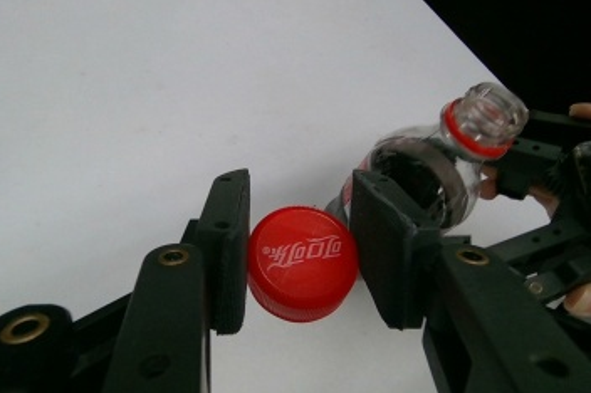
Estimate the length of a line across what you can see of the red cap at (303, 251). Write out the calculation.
Real span ≈ 3.2 cm
Edges: (303, 207), (303, 321)
Span in the image = 321 − 207 = 114 px
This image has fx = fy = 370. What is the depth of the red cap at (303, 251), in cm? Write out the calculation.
Distance from the camera = focal length × real span ÷ span in the image = 370 × 3.2 ÷ 114 = 10.4 cm
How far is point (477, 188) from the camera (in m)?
0.190
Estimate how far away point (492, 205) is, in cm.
36.9
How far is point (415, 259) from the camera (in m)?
0.080
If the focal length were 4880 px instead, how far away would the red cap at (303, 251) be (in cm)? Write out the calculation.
Distance from the camera = focal length × real span ÷ span in the image = 4880 × 3.2 ÷ 114 = 137.0 cm
